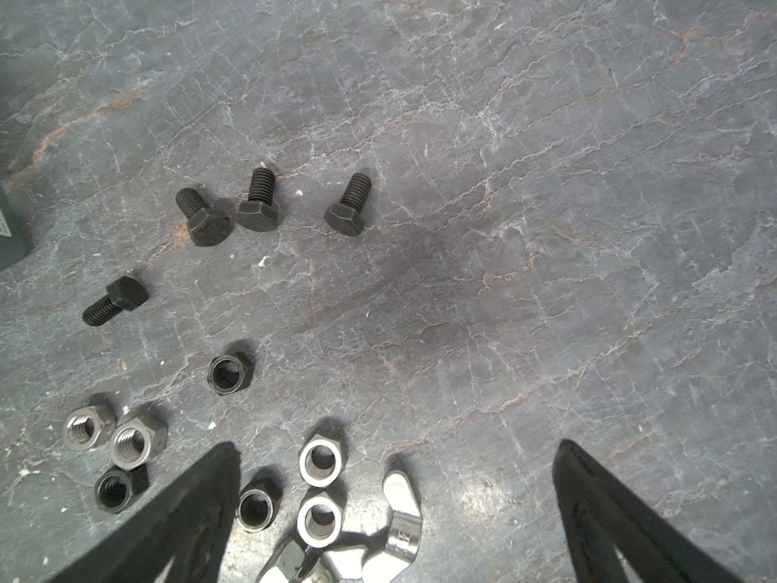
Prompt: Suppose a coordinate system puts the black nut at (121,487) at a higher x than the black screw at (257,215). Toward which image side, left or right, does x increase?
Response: left

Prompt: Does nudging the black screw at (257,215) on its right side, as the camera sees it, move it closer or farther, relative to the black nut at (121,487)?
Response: closer

